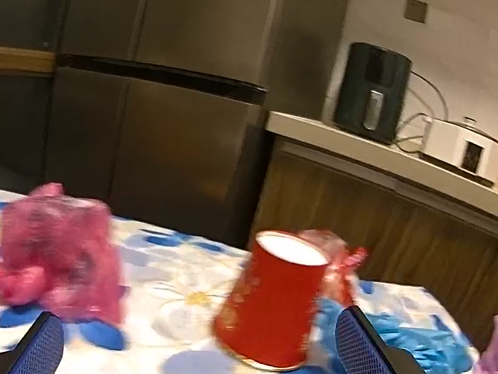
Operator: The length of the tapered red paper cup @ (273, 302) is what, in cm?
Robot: 9.1 centimeters
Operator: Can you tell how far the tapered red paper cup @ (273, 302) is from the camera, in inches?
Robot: 8.9 inches
